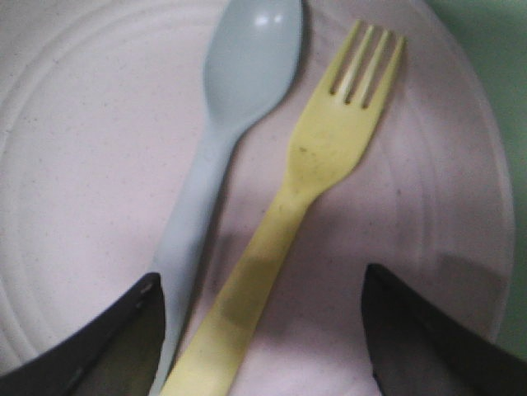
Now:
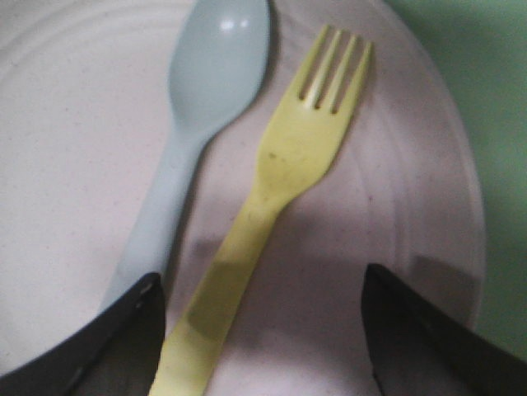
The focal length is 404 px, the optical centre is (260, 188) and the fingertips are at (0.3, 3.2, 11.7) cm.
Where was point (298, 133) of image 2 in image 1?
[329, 127]
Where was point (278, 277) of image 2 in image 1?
[306, 268]
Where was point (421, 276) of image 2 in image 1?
[447, 274]
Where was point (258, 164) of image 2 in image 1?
[289, 158]
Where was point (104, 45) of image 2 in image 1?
[140, 43]
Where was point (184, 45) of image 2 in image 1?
[219, 42]
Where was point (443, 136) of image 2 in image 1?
[474, 130]
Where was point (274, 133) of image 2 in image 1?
[305, 127]
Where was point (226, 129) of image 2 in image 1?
[259, 124]
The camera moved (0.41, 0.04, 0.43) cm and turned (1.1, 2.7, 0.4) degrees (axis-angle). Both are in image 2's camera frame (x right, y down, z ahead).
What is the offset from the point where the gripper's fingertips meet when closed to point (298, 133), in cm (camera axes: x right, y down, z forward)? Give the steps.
Same point in image 1: (329, 127)
Lens distortion: small
With the camera's turn undone = (329, 127) rotated by (-1.1, -2.7, -0.4) degrees = (309, 135)
Parallax in x = 309 − 298 = 11 px
Pixels from centre = 309 − 260 = 49 px
Depth = (focal length × move right − pixels from centre × move ahead) / parallax = (404 × 0.41 − 49 × 0.43) / 11 = (165.64 − 21.07) / 11 = 144.57 / 11 = 13.1 cm
Right of the camera = (x − centre x) × depth / focal length = (298 − 260) × 13.1 / 404 = 1.2 cm
Down from the camera = (y − centre y) × depth / focal length = (133 − 188) × 13.1 / 404 = -1.8 cm
Offset = (right, down, depth) − fingertips = (1.2, -1.8, 13.1) − (0.3, 3.2, 11.7) = (0.9, -5.0, 1.4) cm
Is that point where the fingertips would close? no
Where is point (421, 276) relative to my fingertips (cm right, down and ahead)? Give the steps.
Same point in image 1: (447, 274)
Lens distortion: small
With the camera's turn undone = (447, 274) rotated by (-1.1, -2.7, -0.4) degrees = (426, 279)
Parallax in x = 426 − 421 = 5 px, too small to triangulate
Depth ≈ 12.4 cm
Right of the camera = (x − centre x) × depth / focal length = (421 − 260) × 12.4 / 404 = 4.9 cm
Down from the camera = (y − centre y) × depth / focal length = (276 − 188) × 12.4 / 404 = 2.7 cm
Offset = (right, down, depth) − fingertips = (4.9, 2.7, 12.4) − (0.3, 3.2, 11.7) = (4.6, -0.5, 0.7) cm
Is that point where the fingertips would close? maybe
